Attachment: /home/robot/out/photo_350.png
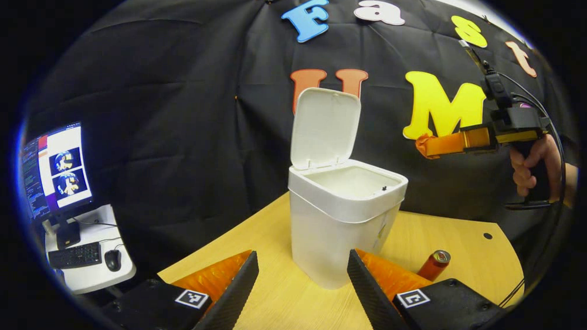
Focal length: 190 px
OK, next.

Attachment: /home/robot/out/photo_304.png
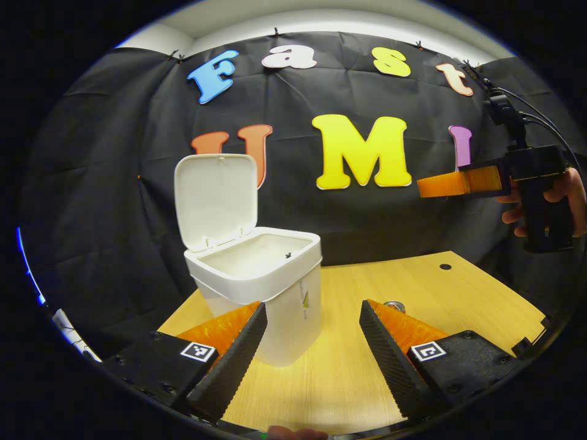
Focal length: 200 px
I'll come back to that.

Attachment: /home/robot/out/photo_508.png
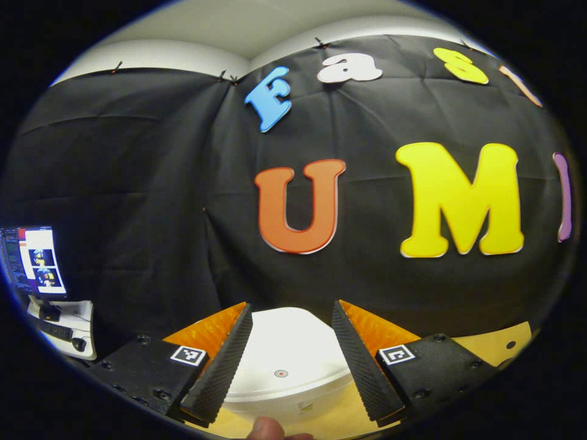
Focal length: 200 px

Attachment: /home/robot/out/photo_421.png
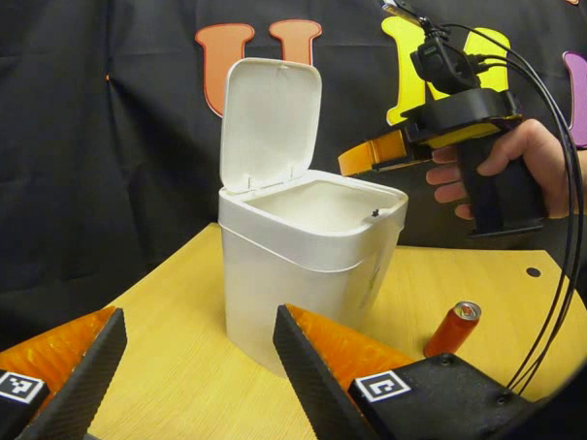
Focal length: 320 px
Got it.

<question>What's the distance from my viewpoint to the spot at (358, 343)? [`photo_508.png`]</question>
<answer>8.0 cm</answer>
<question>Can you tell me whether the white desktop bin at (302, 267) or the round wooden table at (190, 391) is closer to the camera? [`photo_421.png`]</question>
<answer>The white desktop bin</answer>
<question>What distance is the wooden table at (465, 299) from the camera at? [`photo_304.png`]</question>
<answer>35.6 cm</answer>
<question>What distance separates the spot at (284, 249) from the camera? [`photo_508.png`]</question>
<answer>57.0 cm</answer>
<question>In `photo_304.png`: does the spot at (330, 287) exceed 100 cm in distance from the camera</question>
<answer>No</answer>
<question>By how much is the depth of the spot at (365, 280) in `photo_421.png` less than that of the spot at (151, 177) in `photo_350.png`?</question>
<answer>26.9 cm</answer>
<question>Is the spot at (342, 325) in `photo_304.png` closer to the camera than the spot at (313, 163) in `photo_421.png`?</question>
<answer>Yes</answer>
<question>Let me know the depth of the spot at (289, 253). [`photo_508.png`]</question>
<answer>56.2 cm</answer>
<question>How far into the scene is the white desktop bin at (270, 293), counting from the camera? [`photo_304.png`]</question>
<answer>22.5 cm</answer>
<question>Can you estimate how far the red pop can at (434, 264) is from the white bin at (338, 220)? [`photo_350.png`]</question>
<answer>28.2 cm</answer>
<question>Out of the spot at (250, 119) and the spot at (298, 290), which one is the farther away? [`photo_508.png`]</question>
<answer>The spot at (250, 119)</answer>
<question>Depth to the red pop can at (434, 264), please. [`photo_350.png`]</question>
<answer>26.4 cm</answer>
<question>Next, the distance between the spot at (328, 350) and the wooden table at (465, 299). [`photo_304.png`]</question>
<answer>43.1 cm</answer>
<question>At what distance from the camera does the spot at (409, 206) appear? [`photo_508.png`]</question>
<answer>38.5 cm</answer>
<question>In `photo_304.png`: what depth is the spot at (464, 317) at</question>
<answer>29.4 cm</answer>
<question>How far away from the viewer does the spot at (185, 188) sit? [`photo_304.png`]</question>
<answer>28.4 cm</answer>
